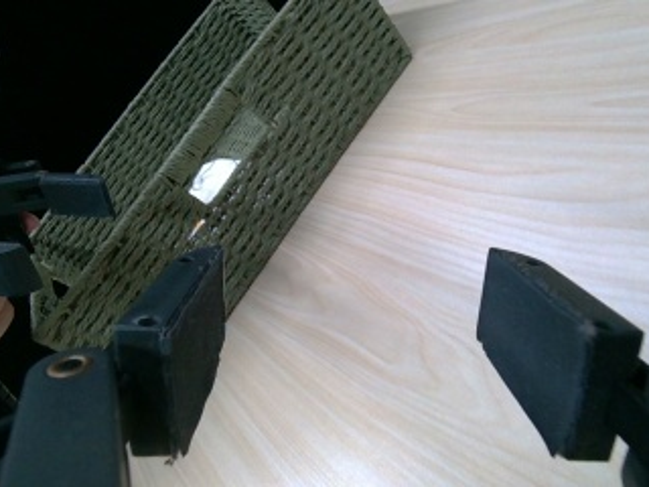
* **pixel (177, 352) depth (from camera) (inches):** 2.7
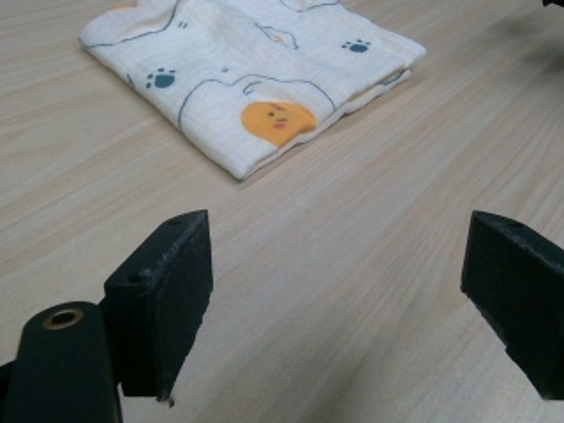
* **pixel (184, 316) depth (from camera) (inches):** 3.1
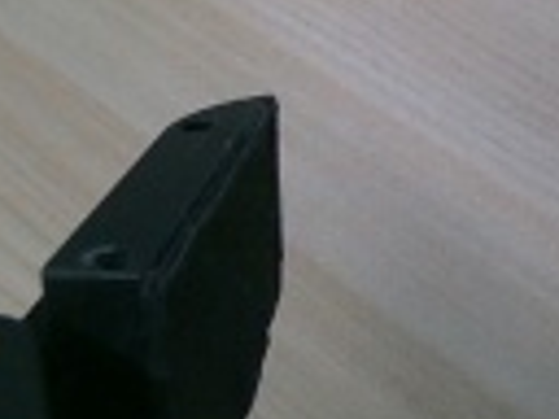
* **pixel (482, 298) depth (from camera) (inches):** 5.6
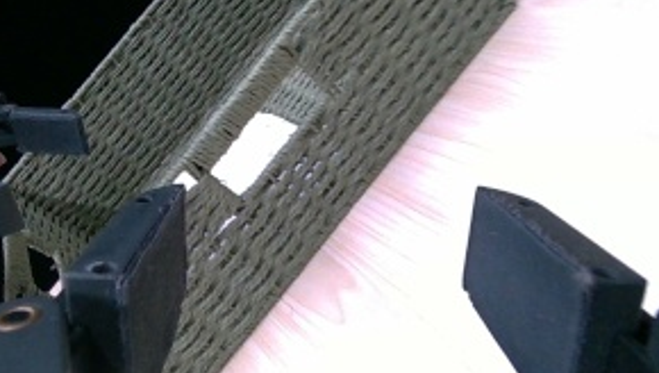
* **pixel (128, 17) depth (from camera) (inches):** 40.0
